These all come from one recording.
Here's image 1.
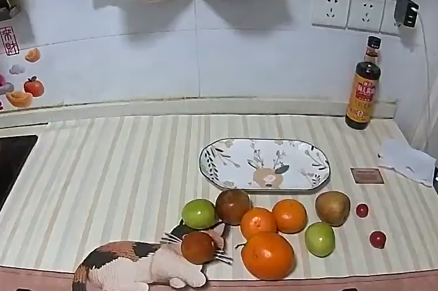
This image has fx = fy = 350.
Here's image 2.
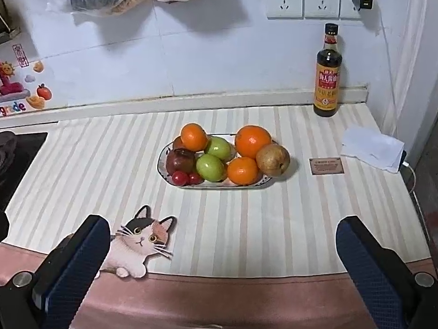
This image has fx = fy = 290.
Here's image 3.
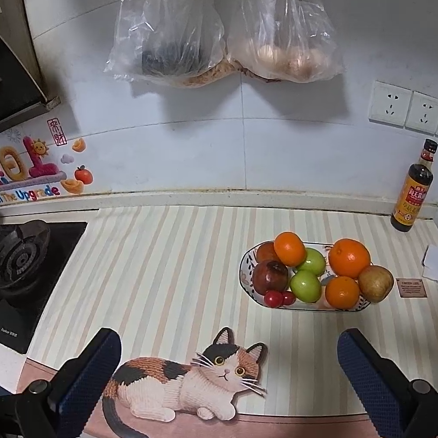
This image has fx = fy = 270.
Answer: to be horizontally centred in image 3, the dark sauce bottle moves left.
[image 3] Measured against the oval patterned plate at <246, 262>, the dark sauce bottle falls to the right in the image.
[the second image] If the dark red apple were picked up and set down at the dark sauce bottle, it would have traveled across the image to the right.
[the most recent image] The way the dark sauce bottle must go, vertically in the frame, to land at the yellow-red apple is down.
